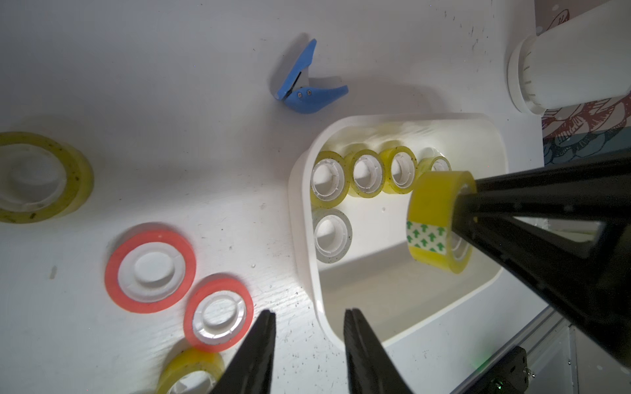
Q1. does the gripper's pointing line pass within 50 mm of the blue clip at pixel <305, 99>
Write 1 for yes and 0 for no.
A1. 0

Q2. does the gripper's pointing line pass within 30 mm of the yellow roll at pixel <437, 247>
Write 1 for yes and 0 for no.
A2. 0

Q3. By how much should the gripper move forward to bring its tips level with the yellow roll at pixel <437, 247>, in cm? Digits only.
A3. 1.4

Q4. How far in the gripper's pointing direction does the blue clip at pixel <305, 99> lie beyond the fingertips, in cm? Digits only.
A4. 13.7

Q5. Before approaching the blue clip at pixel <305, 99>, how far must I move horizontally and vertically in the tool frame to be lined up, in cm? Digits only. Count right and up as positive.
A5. (-0.6, 7.0)

